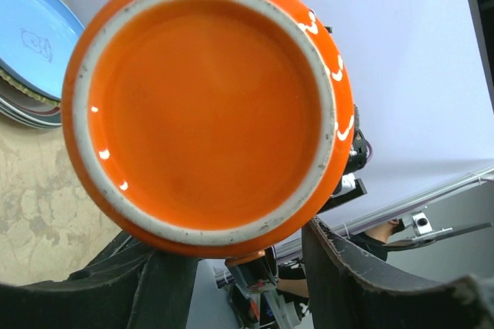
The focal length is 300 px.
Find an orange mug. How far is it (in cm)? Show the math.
Location: (208, 101)
Endpoints: (63, 129), (353, 129)
Size in the image = 353 - 63 = 290 px
Real size ≈ 7.5 cm
Depth = focal length · real size / size in the image = 300 · 7.5 / 290 = 7.8 cm
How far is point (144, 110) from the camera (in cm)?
7.9
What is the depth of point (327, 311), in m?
0.088
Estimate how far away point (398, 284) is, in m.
0.060
